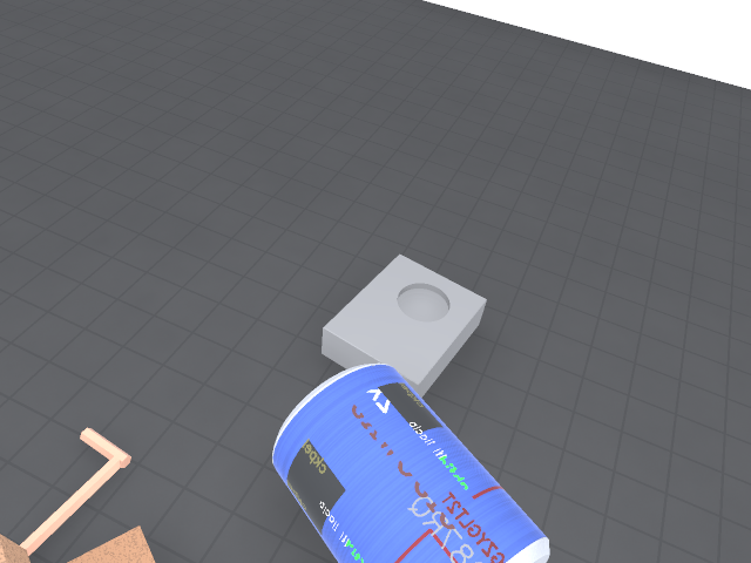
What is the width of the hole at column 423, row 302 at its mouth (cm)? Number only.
3.3
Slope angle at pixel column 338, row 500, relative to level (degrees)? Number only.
55
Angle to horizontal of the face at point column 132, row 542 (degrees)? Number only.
0
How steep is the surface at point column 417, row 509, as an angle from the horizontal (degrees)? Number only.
19
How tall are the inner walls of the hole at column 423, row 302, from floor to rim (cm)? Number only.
0.5
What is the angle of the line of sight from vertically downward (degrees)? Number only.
46
